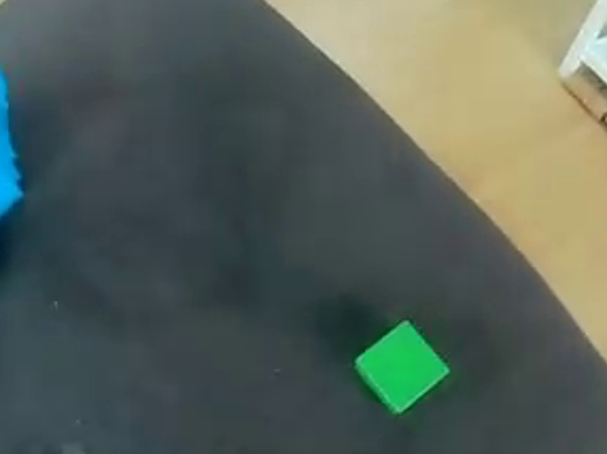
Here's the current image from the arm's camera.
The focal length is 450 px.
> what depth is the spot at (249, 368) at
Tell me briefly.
The depth of the spot at (249, 368) is 8.5in.
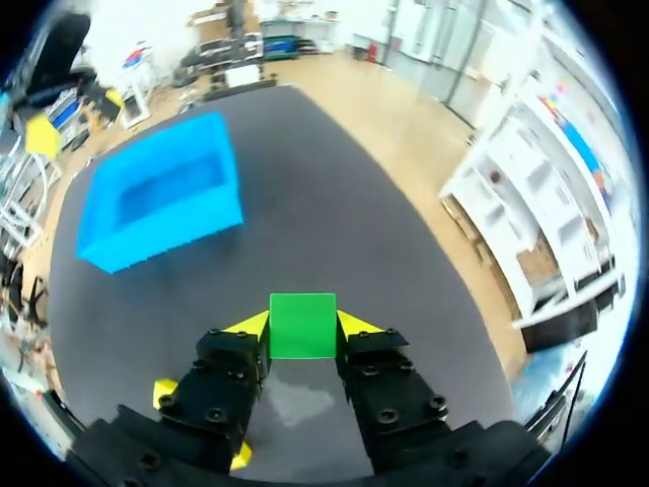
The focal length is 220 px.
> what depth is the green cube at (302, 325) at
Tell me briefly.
The depth of the green cube at (302, 325) is 3.9in.
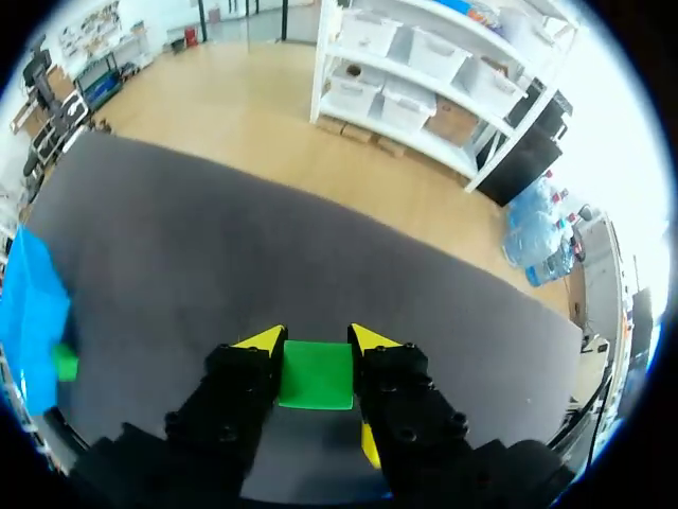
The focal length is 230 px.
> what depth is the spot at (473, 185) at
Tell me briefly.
The depth of the spot at (473, 185) is 44.6in.
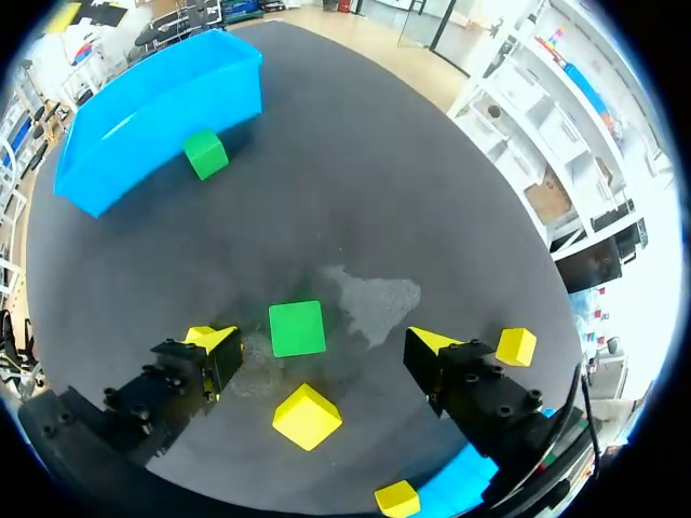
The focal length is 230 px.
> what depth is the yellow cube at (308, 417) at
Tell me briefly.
The depth of the yellow cube at (308, 417) is 4.0in.
